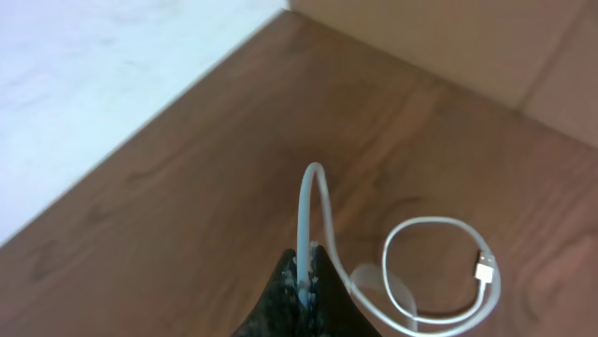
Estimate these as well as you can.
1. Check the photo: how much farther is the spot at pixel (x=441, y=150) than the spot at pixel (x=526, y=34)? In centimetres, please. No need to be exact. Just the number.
7
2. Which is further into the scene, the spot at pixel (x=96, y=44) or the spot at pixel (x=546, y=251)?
spot at pixel (x=96, y=44)
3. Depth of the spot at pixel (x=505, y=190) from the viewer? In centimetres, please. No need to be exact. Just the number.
31
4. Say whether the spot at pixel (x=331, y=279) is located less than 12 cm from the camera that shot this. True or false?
True.
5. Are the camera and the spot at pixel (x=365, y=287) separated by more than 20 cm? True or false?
True.
